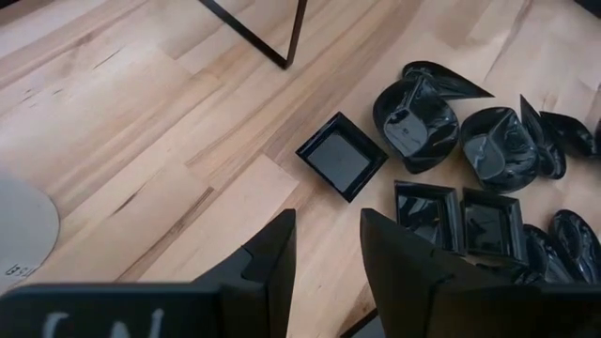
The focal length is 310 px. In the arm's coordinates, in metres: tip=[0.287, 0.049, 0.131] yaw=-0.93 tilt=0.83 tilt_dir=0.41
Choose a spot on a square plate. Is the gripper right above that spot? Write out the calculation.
Square plate: at (341, 155)
Going straight down, the gripper lands at: (273, 274)
Offset right in the image ≈ 0.055 m
Offset up in the image ≈ 0.102 m
Image right, in the arm's axes = (cos(yaw), sin(yaw)) = (cos(-0.93), sin(-0.93)) = (0.598, -0.802)
Image up, in the arm's axes = (-sin(yaw), cos(yaw)) = (0.802, 0.598)
Move = offset right × image right + offset up × image up = 0.055 × (0.598, -0.802) + 0.102 × (0.802, 0.598) = (0.115, 0.017) m
New position = tip + move = (0.287, 0.049) + (0.115, 0.017) = (0.402, 0.066) m
Distance to move = √(0.115² + 0.017²) = 0.116 m
Lined up (within 0.02 m)? 0.116 ≥ 0.02, so no
